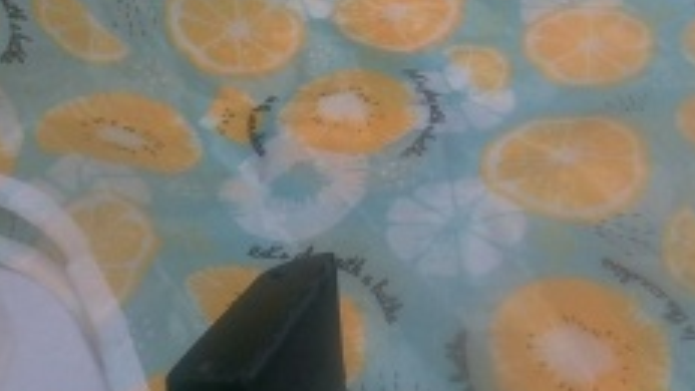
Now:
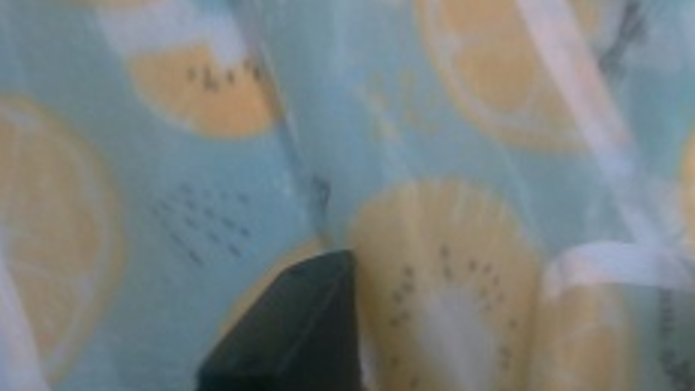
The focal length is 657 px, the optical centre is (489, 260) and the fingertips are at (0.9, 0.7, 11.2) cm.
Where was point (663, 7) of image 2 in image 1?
[451, 104]
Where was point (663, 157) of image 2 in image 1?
[467, 167]
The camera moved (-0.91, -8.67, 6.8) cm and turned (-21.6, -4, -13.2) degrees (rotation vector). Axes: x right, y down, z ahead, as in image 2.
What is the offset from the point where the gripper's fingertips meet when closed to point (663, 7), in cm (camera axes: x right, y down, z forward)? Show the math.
Match in image 1: (451, 104)
Lens distortion: small
With the camera's turn undone = (451, 104) rotated by (21.6, 4, 13.2) degrees = (570, -197)
Parallax in y = -197 - 7 = -204 px
Pixels from centre = -197 - 260 = -457 px
Depth = (focal length * move down - pixels from centre * move ahead) / parallax = (657 * (-8.67) - (-457) * 6.8) / (-204) = (-5696.19 - (-3107.6)) / (-204) = -2588.59 / (-204) = 12.7 cm
Right of the camera = (x - centre x) * depth / focal length = (663 - 489) * 12.7 / 657 = 3.4 cm
Down from the camera = (y - centre y) * depth / focal length = (7 - 260) * 12.7 / 657 = -4.9 cm
From the fingertips = (right, down, depth) - fingertips = (3.4, -4.9, 12.7) - (0.9, 0.7, 11.2) = (2.5, -5.6, 1.5) cm
Between the fingers? no
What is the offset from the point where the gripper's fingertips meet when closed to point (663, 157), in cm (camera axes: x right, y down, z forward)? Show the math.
Match in image 1: (467, 167)
Lens distortion: small
With the camera's turn undone = (467, 167) rotated by (21.6, 4, 13.2) degrees = (570, -109)
Parallax in y = -109 - 157 = -266 px
Pixels from centre = -109 - 260 = -369 px
Depth = (focal length * move down - pixels from centre * move ahead) / parallax = (657 * (-8.67) - (-369) * 6.8) / (-266) = (-5696.19 - (-2509.2)) / (-266) = -3186.99 / (-266) = 12.0 cm
Right of the camera = (x - centre x) * depth / focal length = (663 - 489) * 12.0 / 657 = 3.2 cm
Down from the camera = (y - centre y) * depth / focal length = (157 - 260) * 12.0 / 657 = -1.9 cm
From the fingertips = (right, down, depth) - fingertips = (3.2, -1.9, 12.0) - (0.9, 0.7, 11.2) = (2.3, -2.6, 0.8) cm
Between the fingers? no
